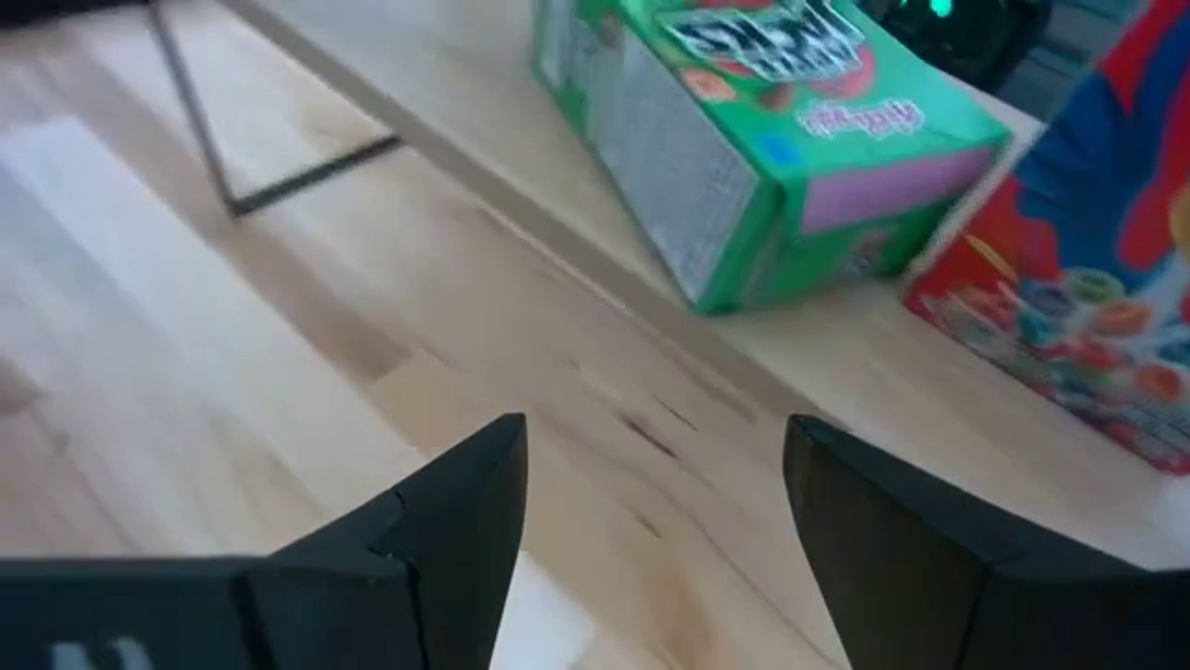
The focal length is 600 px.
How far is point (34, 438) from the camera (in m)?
0.242
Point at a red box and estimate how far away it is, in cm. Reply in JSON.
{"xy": [1055, 285], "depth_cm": 13.3}
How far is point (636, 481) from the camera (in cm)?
27.9
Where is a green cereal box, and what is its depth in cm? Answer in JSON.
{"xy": [791, 146], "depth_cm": 12.1}
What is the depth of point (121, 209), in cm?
32.3
